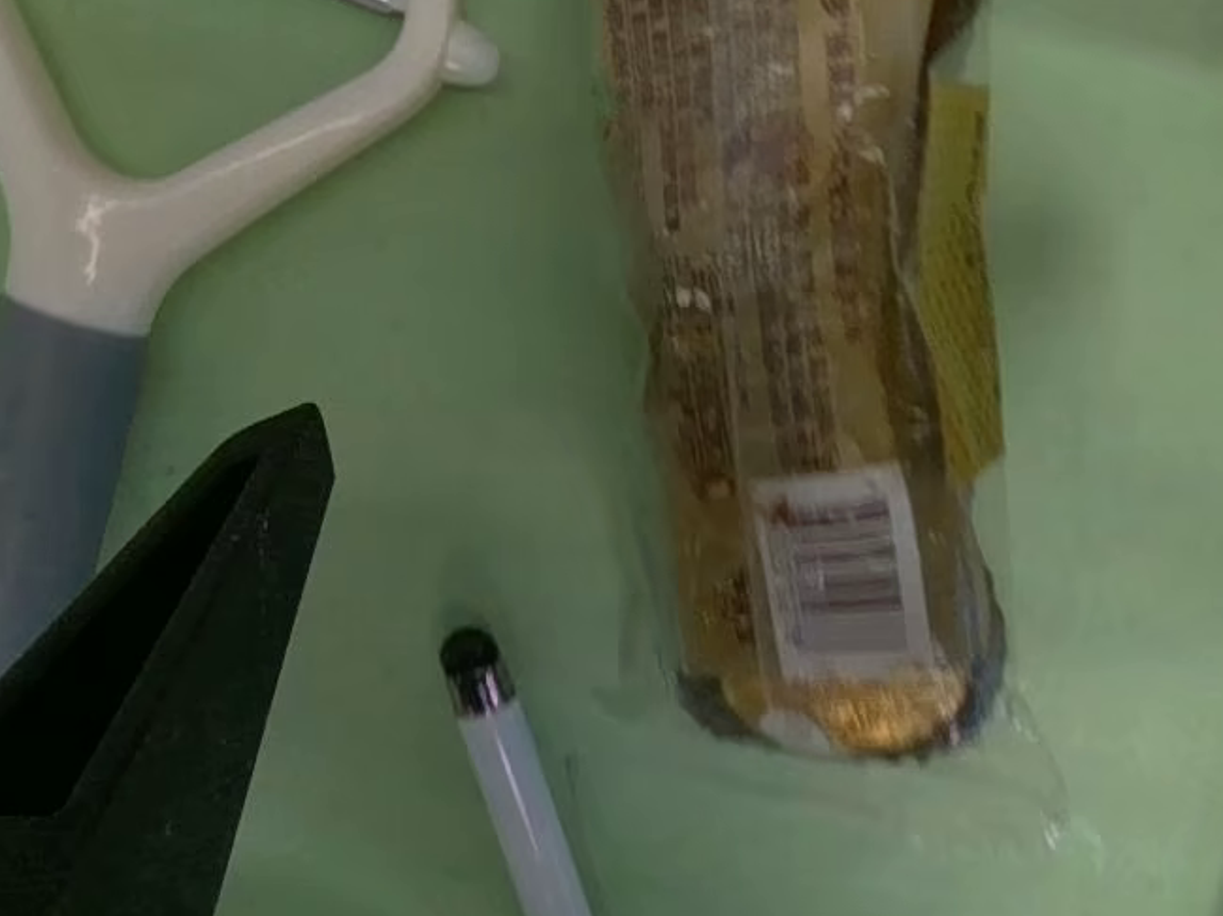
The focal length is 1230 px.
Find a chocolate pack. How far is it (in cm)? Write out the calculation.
Location: (794, 279)
Edges: (635, 287), (987, 282)
Size in the image = sqrt((987 - 635)^2 + (287 - 282)^2) = 352 px
True size: about 4.0 cm
Depth = focal length * true size / size in the image = 1230 * 4.0 / 352 = 14.0 cm
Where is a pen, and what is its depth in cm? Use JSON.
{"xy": [547, 901], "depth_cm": 18.0}
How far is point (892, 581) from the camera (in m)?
0.137
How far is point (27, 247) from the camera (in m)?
0.148
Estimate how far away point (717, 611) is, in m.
0.144
